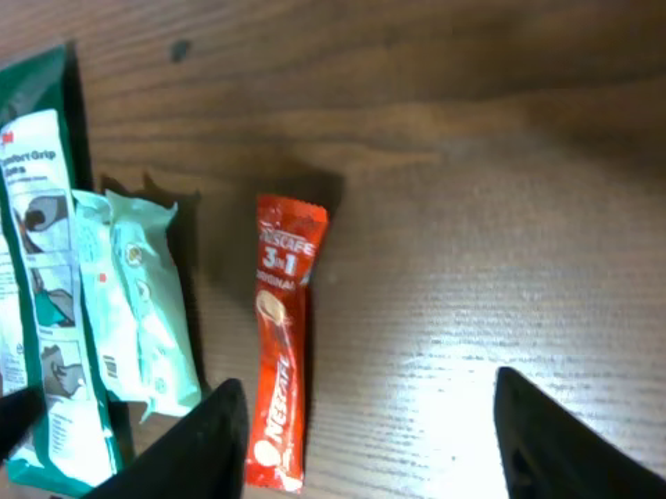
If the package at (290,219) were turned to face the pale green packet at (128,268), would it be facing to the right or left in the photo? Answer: left
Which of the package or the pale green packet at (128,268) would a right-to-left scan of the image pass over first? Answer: the package
